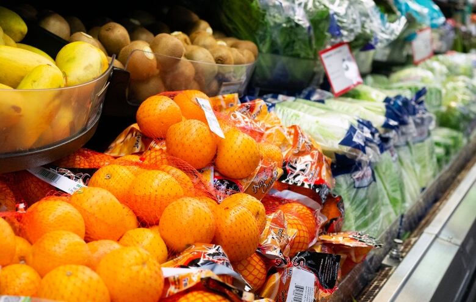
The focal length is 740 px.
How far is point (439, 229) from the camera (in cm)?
137.2
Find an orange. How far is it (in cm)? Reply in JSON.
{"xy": [102, 213], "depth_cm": 92.9}
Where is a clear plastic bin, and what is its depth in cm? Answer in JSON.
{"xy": [187, 77], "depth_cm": 122.7}
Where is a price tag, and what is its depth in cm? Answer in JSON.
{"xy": [56, 179], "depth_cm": 100.5}
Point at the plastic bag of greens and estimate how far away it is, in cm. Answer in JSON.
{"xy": [362, 198], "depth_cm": 139.6}
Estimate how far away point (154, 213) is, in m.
0.98
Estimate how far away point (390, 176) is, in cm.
155.5
